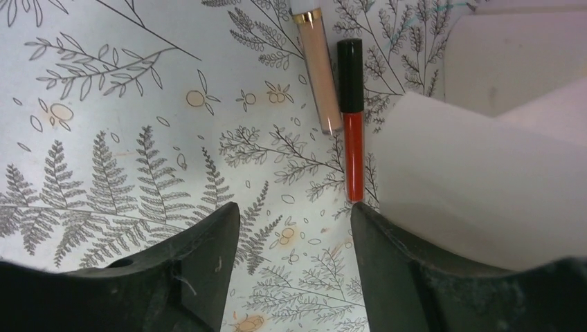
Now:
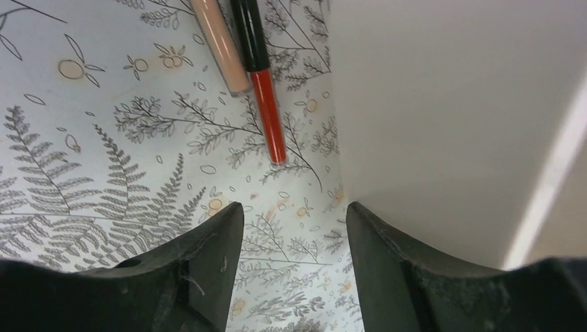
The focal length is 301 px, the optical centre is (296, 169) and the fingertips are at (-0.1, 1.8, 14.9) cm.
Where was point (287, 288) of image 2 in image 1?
[338, 329]
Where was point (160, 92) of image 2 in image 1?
[261, 123]
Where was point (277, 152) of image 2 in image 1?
[354, 190]
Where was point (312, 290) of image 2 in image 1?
out of view
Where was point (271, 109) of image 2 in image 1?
[356, 149]
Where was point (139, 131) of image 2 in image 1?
[236, 156]
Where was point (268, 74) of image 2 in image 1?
[360, 116]
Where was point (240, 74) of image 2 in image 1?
[334, 114]
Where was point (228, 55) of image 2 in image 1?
[327, 96]
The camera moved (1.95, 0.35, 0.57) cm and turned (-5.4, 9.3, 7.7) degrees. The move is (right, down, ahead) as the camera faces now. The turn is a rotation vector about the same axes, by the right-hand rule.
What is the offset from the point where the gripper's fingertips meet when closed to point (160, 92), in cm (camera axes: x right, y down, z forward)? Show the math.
In image 1: (261, 123)
Lens distortion: small
Corrected for the turn = (261, 123) rotated by (5.4, -9.3, -7.7) degrees = (201, 100)
Disparity in x = 201 - 160 = 41 px
Pixels from centre = 201 - 296 = -95 px
Depth = (focal length · move right - pixels from centre · move ahead) / disparity = (301 · 1.95 - (-95) · 0.57) / 41 = (586.95 - (-54.15)) / 41 = 641.1 / 41 = 15.6 cm
Right of the camera = (x - centre x) · depth / focal length = (160 - 296) · 15.6 / 301 = -7.0 cm
Down from the camera = (y - centre y) · depth / focal length = (92 - 169) · 15.6 / 301 = -4.0 cm
From the fingertips = (right, down, depth) - fingertips = (-7.0, -4.0, 15.6) - (-0.1, 1.8, 14.9) = (-6.9, -5.8, 0.7) cm
Between the fingers? no
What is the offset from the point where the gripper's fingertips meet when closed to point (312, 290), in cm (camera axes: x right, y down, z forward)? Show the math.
In image 1: out of view, so can't triangulate
Estimated depth ≈ 31.2 cm
Right of the camera = (x - centre x) · depth / focal length = (312 - 296) · 31.2 / 301 = 1.7 cm
Down from the camera = (y - centre y) · depth / focal length = (290 - 169) · 31.2 / 301 = 12.5 cm
From the fingertips = (right, down, depth) - fingertips = (1.7, 12.5, 31.2) - (-0.1, 1.8, 14.9) = (1.8, 10.7, 16.3) cm
Between the fingers? no
